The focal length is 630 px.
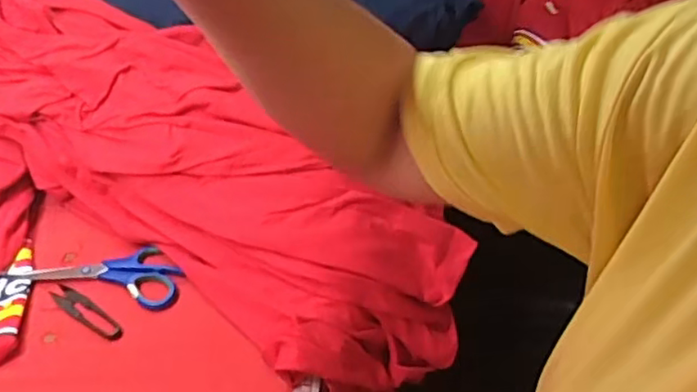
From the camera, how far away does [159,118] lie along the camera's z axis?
662mm

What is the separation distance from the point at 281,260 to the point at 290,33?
329 mm

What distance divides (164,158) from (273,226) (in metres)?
0.14

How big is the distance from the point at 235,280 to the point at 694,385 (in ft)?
1.48

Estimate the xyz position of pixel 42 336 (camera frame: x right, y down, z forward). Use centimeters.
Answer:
(-29.6, 13.6, 60.7)

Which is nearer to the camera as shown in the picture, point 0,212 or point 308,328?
point 308,328

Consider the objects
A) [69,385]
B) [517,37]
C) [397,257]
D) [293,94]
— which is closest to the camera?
[293,94]

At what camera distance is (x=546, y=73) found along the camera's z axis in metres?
0.30

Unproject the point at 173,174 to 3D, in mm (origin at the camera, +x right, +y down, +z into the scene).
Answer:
(-181, -22, 648)

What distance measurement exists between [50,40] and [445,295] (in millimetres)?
504

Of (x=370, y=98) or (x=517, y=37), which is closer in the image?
(x=370, y=98)

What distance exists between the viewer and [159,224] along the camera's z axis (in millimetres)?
653

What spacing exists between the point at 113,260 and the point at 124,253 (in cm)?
2.6

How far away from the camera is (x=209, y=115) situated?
669 mm

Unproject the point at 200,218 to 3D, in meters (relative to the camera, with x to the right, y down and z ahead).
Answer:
(-0.149, 0.023, 0.636)

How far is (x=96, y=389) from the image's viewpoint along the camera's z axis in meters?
0.57

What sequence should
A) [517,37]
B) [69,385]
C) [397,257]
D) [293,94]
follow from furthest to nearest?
[517,37], [397,257], [69,385], [293,94]

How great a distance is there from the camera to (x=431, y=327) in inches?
27.09

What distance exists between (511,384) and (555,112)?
98.4 cm

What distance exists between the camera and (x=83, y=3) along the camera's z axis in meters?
0.70

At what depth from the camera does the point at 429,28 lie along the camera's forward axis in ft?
2.42

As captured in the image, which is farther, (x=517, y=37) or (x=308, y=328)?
(x=517, y=37)

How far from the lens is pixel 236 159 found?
646mm
